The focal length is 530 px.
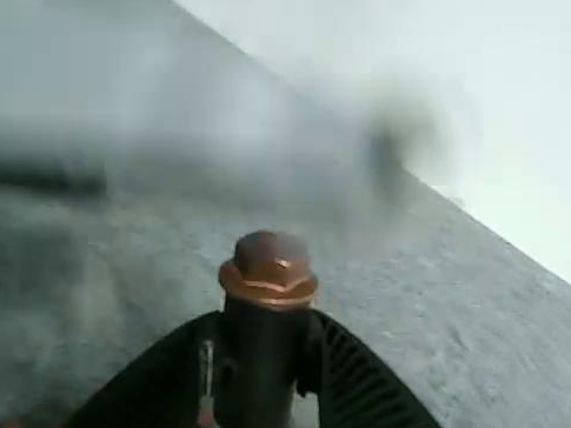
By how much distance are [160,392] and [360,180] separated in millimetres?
343

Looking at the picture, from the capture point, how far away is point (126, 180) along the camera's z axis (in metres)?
0.303

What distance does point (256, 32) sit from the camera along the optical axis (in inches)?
22.20

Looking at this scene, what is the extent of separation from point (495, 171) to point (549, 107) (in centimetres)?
6.2

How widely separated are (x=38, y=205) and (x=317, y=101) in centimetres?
32.5

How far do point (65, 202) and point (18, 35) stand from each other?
20.1 centimetres

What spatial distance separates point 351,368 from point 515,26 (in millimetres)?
382

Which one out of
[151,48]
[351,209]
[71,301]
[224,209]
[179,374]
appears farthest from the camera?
[151,48]

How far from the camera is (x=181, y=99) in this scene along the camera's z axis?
415 mm

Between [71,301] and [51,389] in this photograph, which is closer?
[51,389]

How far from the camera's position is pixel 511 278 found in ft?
1.274

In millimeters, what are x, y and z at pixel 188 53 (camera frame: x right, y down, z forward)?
(-90, -150, 500)

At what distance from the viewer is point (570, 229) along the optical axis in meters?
0.407

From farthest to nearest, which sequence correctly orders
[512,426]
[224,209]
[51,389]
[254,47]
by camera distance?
[254,47]
[224,209]
[512,426]
[51,389]

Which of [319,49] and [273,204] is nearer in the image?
[273,204]

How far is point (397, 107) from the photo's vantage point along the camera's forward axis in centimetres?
47.7

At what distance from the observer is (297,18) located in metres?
0.528

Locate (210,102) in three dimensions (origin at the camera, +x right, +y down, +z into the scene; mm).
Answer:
(-61, -90, 431)

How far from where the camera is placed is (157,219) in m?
0.285

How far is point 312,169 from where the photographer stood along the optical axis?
405 millimetres

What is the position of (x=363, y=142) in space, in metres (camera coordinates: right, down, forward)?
(0.072, -0.066, 0.490)

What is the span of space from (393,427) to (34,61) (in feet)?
1.224

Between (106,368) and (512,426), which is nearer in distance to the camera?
(106,368)
